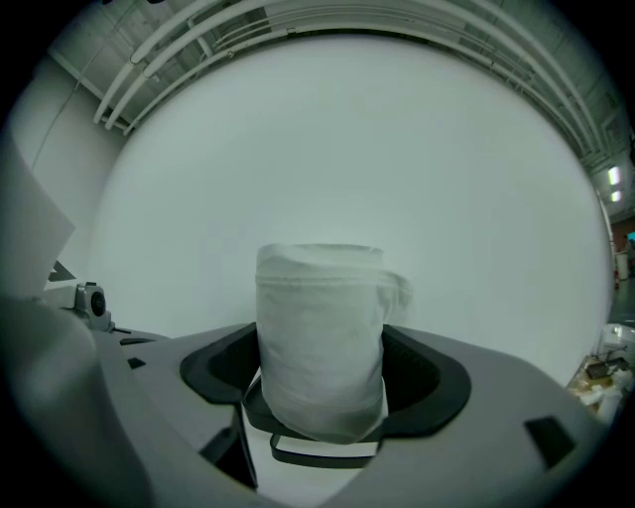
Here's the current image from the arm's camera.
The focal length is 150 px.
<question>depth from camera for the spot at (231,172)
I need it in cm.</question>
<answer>22 cm</answer>
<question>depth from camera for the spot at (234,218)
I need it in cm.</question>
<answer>20 cm</answer>
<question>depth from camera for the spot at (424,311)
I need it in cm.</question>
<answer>15 cm</answer>
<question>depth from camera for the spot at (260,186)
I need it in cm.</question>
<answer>21 cm</answer>
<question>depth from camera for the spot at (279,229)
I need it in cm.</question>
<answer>19 cm</answer>
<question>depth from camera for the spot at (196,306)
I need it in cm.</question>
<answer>19 cm</answer>
